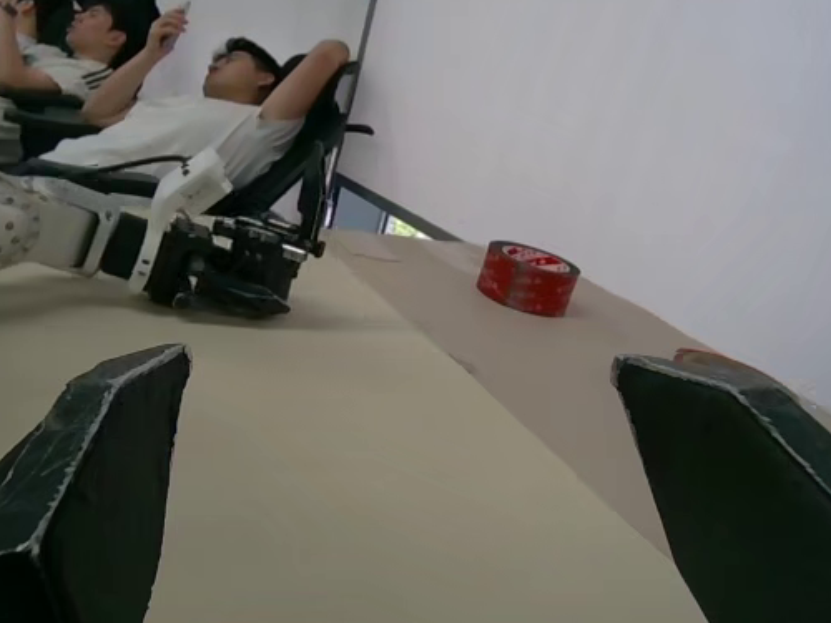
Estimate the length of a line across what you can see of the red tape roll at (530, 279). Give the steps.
Physical size ≈ 9.9 cm
Endpoints: (483, 264), (570, 293)
Size in the image = √((570 − 483)² + (293 − 264)²) = 92 px
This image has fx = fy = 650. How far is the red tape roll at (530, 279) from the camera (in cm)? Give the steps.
Distance = focal length × physical size / size in the image = 650 × 9.9 / 92 = 69.9 cm
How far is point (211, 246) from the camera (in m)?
0.48
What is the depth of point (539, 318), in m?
0.69
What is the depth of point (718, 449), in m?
0.08
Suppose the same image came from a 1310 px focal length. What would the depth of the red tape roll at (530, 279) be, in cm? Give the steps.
Distance = focal length × physical size / size in the image = 1310 × 9.9 / 92 = 141.0 cm
